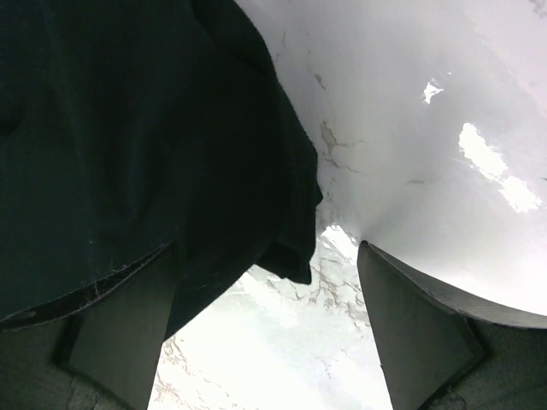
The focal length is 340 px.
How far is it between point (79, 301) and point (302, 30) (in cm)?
11.4

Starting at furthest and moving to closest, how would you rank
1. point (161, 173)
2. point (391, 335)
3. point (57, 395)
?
1. point (161, 173)
2. point (391, 335)
3. point (57, 395)

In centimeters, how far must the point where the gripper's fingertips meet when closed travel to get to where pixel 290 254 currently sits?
1.0

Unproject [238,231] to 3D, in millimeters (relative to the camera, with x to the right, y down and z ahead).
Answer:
(-15, 11, 152)

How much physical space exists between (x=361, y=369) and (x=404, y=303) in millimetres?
105

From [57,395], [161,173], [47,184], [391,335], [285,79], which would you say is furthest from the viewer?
[47,184]

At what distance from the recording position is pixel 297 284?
170 millimetres

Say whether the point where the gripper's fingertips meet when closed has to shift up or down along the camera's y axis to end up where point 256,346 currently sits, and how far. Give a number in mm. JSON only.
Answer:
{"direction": "down", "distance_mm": 63}

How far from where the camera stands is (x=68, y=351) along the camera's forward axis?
2.70 inches

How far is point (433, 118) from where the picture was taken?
4.77 inches

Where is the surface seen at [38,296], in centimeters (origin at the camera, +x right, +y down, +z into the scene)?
(-15.9, 6.2, 22.5)

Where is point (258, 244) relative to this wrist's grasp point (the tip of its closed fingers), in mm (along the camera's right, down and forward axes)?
(-4, -3, 2)

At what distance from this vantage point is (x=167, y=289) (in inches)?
5.23

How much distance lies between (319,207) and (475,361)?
3.62 inches

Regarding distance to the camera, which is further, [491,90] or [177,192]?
[177,192]

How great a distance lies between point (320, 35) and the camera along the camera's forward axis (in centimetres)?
12.1

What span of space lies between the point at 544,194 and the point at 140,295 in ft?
0.478

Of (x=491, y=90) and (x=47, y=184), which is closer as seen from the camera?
(x=491, y=90)

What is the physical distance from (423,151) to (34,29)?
175mm

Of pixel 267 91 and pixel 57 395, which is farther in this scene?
pixel 267 91

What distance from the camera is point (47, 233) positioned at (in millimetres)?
198

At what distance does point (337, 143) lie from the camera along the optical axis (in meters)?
0.135

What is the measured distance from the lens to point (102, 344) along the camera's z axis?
8.2 cm

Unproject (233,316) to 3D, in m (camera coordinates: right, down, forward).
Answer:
(-0.022, 0.064, 0.193)

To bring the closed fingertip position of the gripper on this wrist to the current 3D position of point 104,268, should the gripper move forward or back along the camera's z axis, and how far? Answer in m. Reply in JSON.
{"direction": "forward", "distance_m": 0.031}

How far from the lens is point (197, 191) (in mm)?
150

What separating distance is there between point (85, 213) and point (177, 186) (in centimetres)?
6.5
